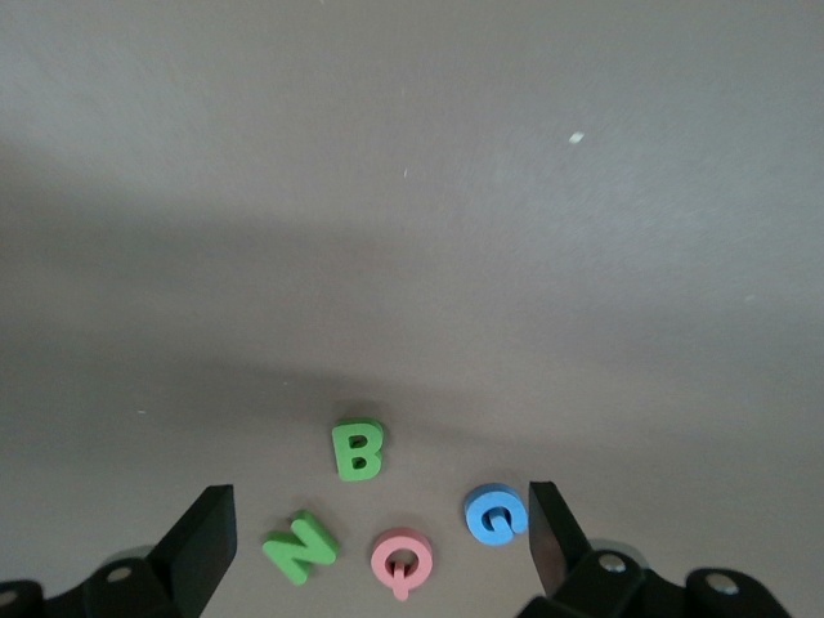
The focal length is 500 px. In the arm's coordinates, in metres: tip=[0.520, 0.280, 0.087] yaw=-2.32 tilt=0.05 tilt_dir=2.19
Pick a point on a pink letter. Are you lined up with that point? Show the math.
Pink letter: at (399, 576)
Where the gripper would land: (393, 398)
Offset right in the image ≈ 0.001 m
Offset up in the image ≈ -0.098 m
Image right, in the arm's axes = (cos(yaw), sin(yaw)) = (cos(-2.32), sin(-2.32)) = (-0.681, -0.732)
Image up, in the arm's axes = (-sin(yaw), cos(yaw)) = (0.732, -0.681)
Move = offset right × image right + offset up × image up = 0.001 × (-0.681, -0.732) + (-0.098) × (0.732, -0.681) = (-0.072, 0.066) m
New position = tip + move = (0.520, 0.280) + (-0.072, 0.066) = (0.448, 0.346) m
Length of the move = √((-0.072)² + 0.066²) = 0.098 m
Lined up (within 0.02 m)? 0.098 ≥ 0.02, so no
